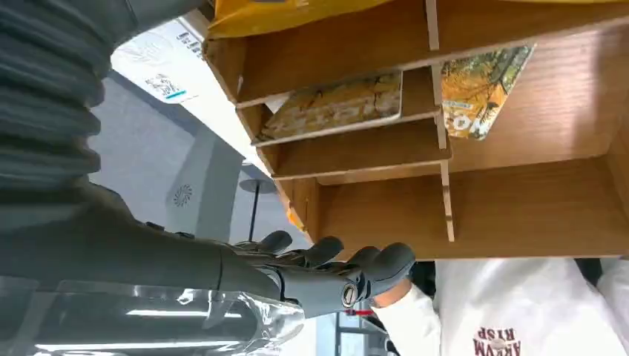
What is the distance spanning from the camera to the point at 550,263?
70.6 centimetres

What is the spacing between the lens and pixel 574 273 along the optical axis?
27.20 inches
